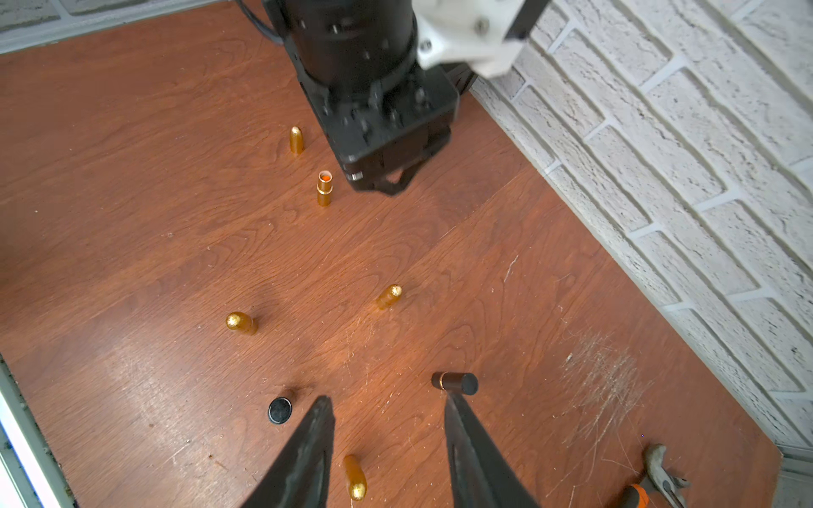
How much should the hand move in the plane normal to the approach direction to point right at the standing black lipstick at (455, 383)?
Go 2.5 in to the right and 6.4 in down.
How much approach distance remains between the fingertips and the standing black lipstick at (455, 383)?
Approximately 5.8 in.
